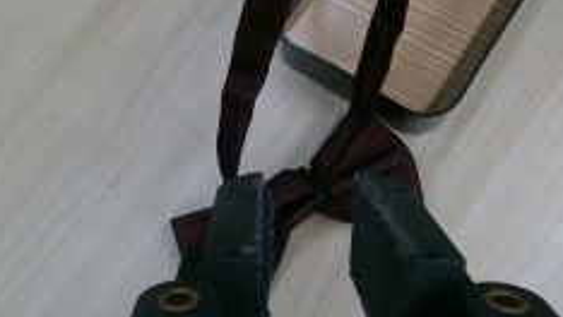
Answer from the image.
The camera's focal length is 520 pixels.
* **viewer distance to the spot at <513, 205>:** 10.2 inches.
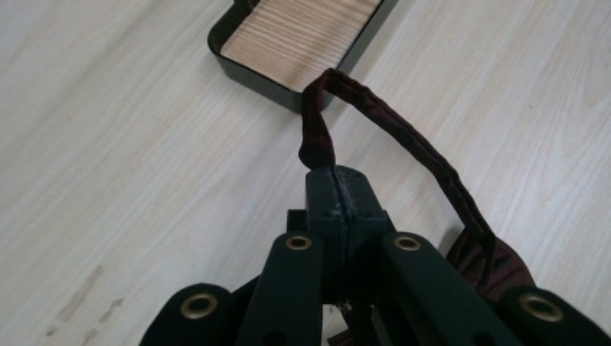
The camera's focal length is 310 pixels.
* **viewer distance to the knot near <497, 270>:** 6.9 inches.
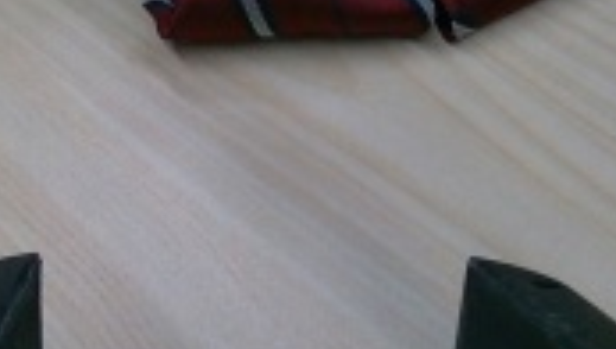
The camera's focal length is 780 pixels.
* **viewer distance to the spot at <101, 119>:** 7.4 inches.
